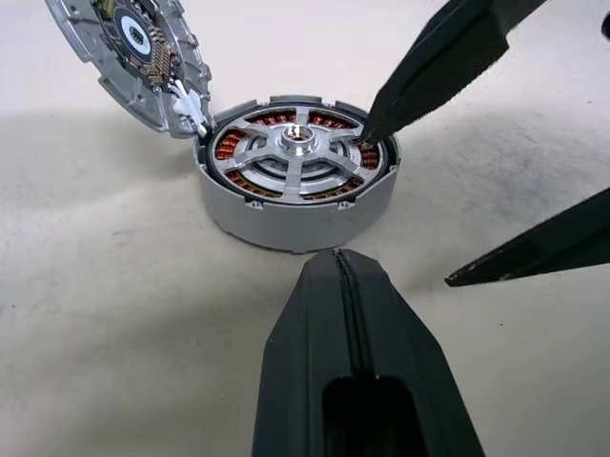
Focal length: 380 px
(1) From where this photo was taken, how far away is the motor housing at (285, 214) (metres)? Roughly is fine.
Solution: 0.15 meters.
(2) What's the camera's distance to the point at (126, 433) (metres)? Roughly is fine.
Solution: 0.11 meters.
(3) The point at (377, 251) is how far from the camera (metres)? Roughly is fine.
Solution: 0.17 meters.
